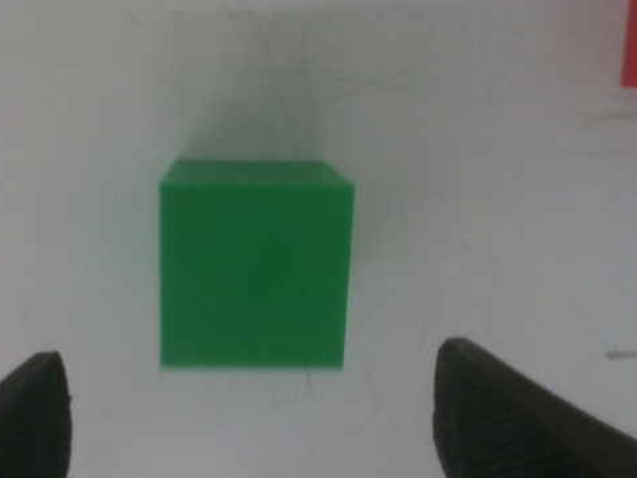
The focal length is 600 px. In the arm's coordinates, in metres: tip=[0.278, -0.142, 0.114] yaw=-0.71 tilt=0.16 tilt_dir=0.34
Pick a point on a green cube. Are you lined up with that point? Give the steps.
Green cube: pixel (256, 214)
Going straight down, the gripper lands at: (240, 325)
Offset right in the picture ≈ 0.004 m
Offset up in the picture ≈ 0.029 m
Picture right, in the arm's axes = (cos(yaw), sin(yaw)) = (cos(-0.71), sin(-0.71)) = (0.758, -0.652)
Picture up, in the arm's axes = (-sin(yaw), cos(yaw)) = (0.652, 0.758)
Move = offset right × picture right + offset up × picture up = 0.004 × (0.758, -0.652) + 0.029 × (0.652, 0.758) = (0.022, 0.019) m
Target = tip + move = (0.278, -0.142) + (0.022, 0.019) = (0.300, -0.123) m
Length of the move = √(0.022² + 0.019²) = 0.029 m
Lined up (within 0.02 m)? 0.029 ≥ 0.02, so no
